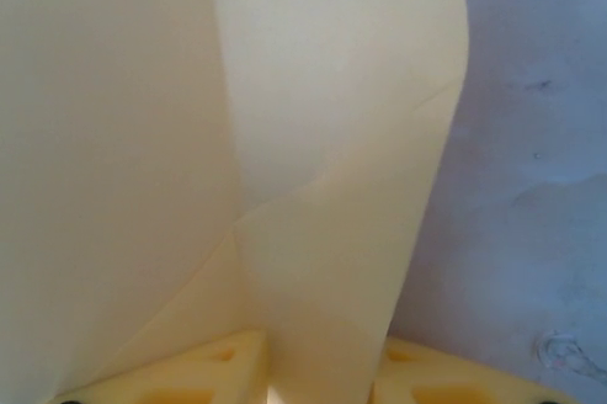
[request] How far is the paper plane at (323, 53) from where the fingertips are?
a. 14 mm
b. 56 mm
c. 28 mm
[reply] b
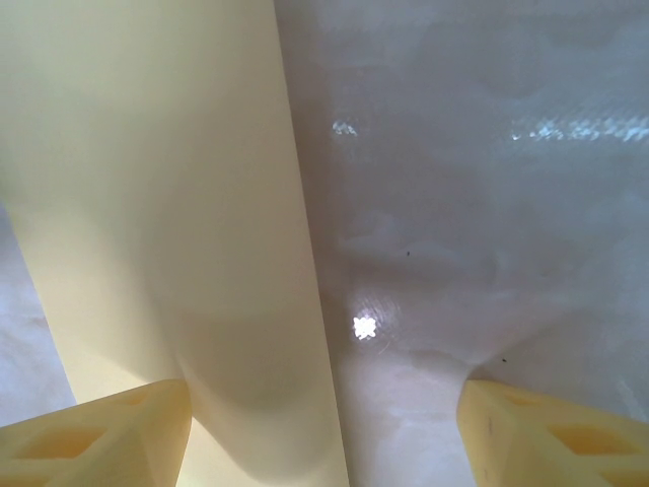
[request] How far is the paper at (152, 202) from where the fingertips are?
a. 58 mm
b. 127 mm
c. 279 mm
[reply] a
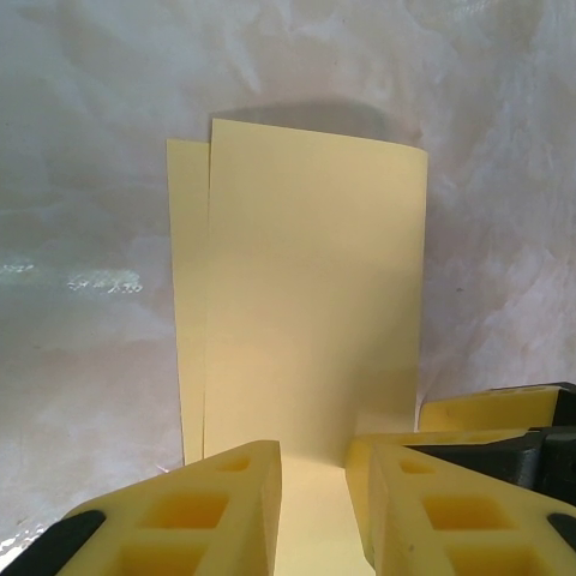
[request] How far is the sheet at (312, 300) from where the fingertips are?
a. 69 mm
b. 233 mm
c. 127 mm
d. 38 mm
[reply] a
